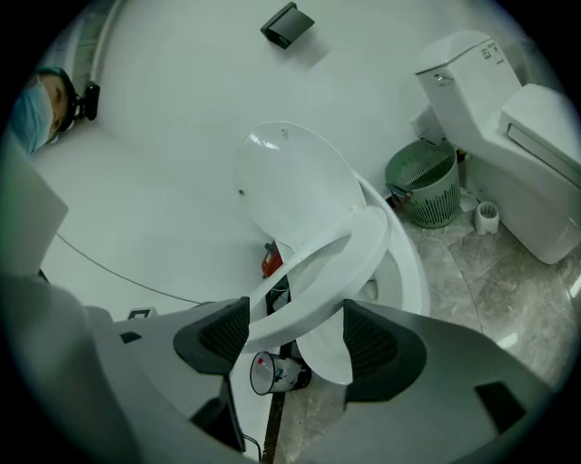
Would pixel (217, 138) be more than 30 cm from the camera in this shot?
Yes.

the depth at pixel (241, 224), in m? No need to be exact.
The camera is 1.06 m from pixel (241, 224).

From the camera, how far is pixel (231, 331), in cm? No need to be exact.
Around 7 cm.

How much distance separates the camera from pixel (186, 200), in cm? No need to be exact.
85 cm from the camera.

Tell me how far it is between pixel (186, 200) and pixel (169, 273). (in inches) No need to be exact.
Around 21 in.

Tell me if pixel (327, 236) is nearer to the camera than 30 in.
Yes.

